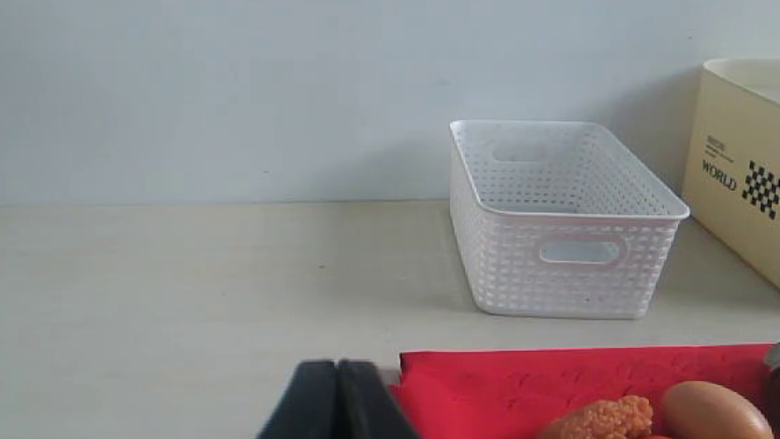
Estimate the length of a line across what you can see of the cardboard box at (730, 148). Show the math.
Real size ≈ 18.9 cm
Opposite edges: (730, 60), (730, 247)
Size in pixels = 247 − 60 = 187 px
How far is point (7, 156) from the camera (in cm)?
66.6
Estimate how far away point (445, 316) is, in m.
0.520
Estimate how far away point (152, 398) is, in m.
0.434
